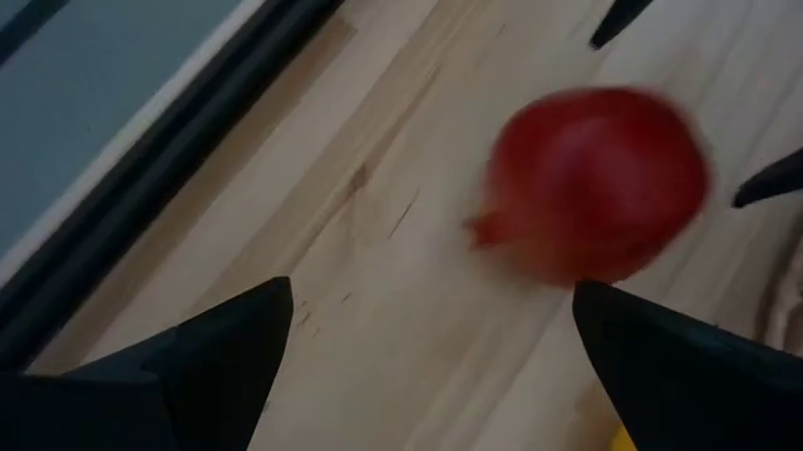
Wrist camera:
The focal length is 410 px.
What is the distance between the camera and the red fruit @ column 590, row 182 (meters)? ~0.133 m.
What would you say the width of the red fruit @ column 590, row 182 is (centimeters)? ~7.0 cm.
